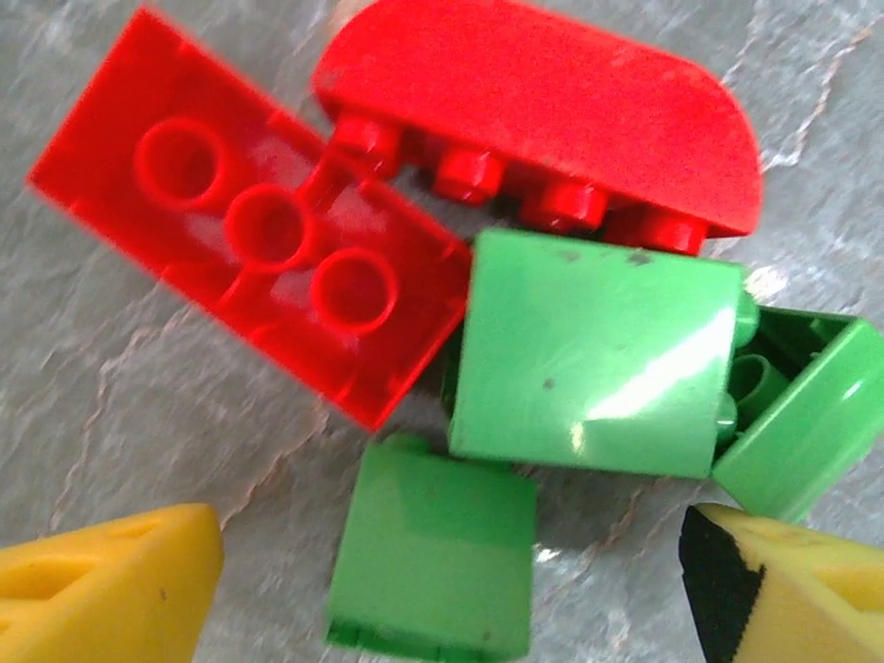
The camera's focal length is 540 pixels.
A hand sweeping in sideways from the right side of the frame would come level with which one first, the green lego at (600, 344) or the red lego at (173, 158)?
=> the green lego
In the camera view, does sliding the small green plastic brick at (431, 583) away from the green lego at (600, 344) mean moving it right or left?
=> left
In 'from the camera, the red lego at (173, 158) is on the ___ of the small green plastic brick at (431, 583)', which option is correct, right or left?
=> left
